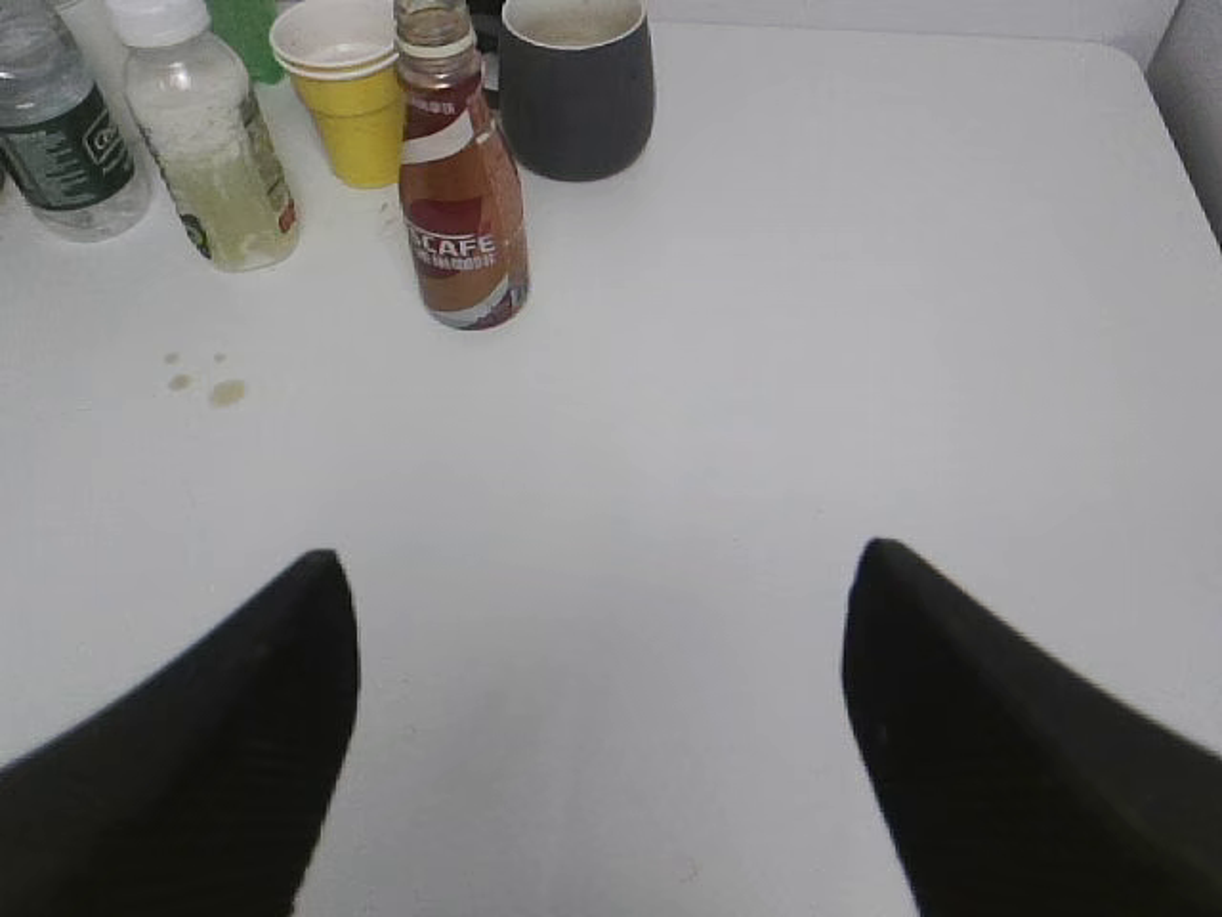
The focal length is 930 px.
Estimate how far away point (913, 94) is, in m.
0.586
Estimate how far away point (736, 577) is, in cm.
38.2
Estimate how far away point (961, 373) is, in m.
0.447
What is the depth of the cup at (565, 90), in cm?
51.4
